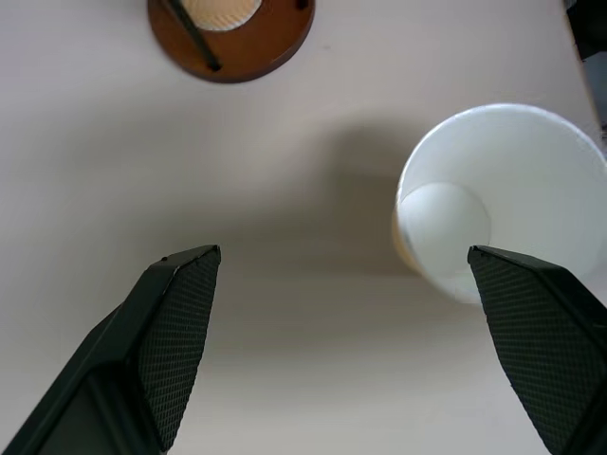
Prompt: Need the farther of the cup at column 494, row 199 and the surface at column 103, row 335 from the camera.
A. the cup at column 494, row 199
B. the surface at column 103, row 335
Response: A

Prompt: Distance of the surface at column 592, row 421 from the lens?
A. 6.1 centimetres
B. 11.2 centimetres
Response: A

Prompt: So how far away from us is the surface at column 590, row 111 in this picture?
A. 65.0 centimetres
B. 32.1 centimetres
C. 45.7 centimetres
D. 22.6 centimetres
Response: D

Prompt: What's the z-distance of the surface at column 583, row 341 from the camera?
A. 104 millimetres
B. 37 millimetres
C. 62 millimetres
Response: C

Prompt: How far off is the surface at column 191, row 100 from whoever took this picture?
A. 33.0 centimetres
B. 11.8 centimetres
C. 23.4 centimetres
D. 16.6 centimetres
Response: C

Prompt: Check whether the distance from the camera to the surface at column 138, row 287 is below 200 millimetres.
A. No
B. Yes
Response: B

